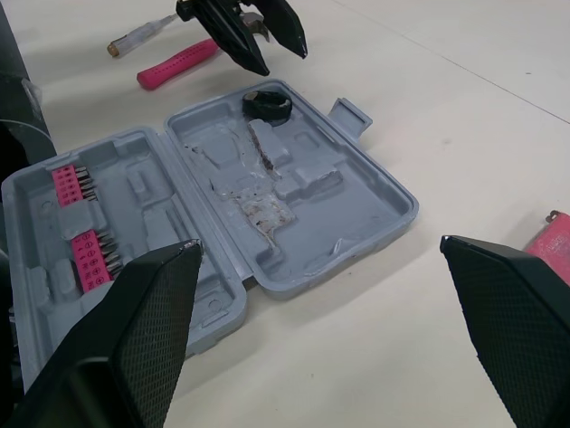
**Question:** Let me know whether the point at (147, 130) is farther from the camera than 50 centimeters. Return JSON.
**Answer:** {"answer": false}

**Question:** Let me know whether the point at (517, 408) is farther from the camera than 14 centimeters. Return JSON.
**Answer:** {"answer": false}

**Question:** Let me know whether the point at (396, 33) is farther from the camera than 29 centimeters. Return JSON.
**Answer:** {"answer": true}

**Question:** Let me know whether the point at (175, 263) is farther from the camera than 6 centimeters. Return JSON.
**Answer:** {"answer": true}

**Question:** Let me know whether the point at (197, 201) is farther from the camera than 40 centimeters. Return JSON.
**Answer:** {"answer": false}

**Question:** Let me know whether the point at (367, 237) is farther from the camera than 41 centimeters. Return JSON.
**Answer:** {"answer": false}

